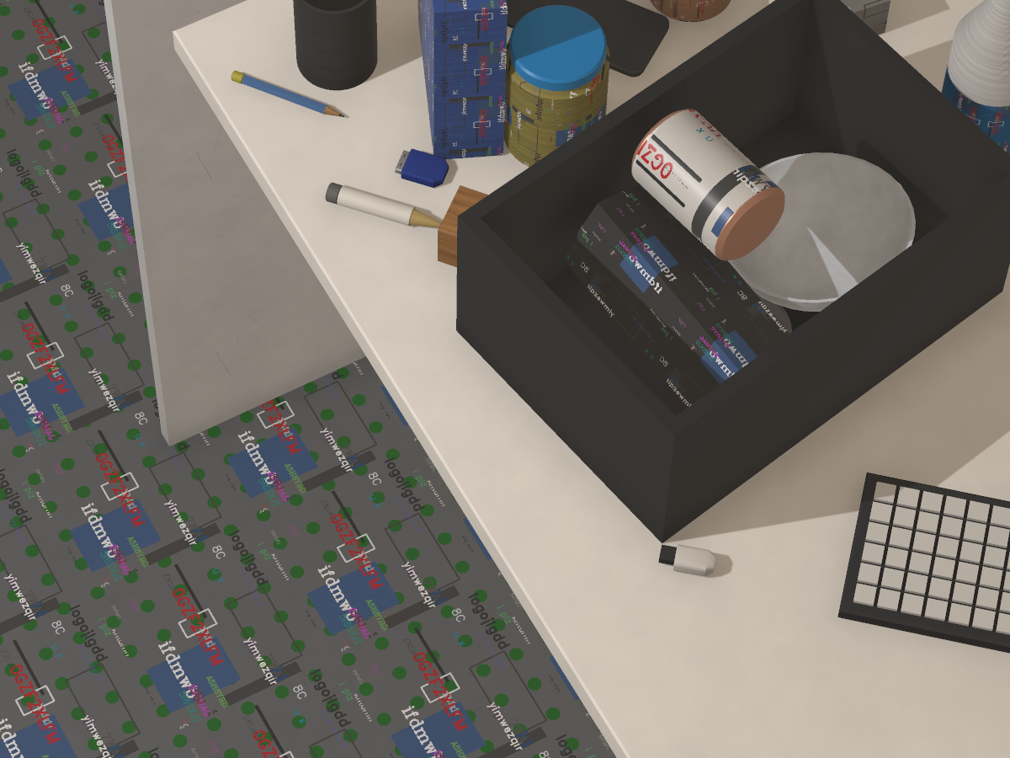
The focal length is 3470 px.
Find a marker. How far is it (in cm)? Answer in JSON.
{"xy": [378, 206], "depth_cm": 292.6}
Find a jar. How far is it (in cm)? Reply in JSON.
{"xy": [553, 80], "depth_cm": 285.4}
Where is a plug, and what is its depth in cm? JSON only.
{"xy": [688, 559], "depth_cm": 275.4}
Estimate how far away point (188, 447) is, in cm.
385.4
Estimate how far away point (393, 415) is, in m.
3.88
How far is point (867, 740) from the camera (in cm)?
269.3
